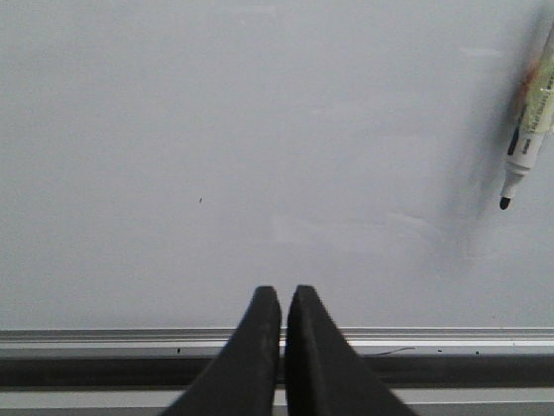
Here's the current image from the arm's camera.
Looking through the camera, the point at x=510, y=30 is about 10 inches away.
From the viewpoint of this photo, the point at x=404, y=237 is 12 inches away.
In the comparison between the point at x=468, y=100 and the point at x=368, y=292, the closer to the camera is the point at x=468, y=100.
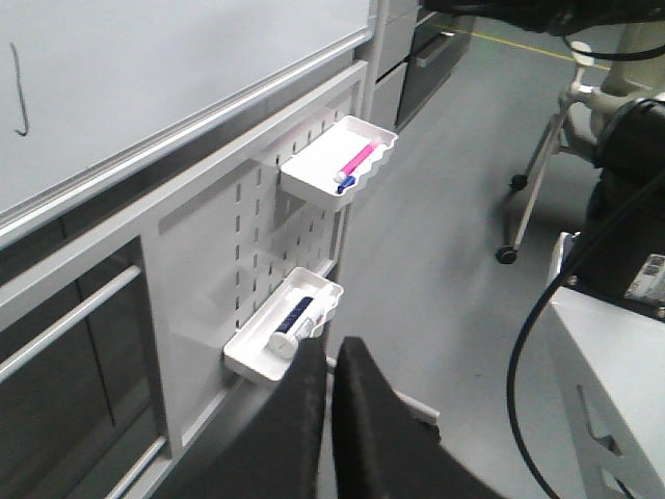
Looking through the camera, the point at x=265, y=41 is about 18 inches away.
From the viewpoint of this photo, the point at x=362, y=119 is 31 inches away.
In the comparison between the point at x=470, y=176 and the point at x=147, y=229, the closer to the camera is the point at x=147, y=229.
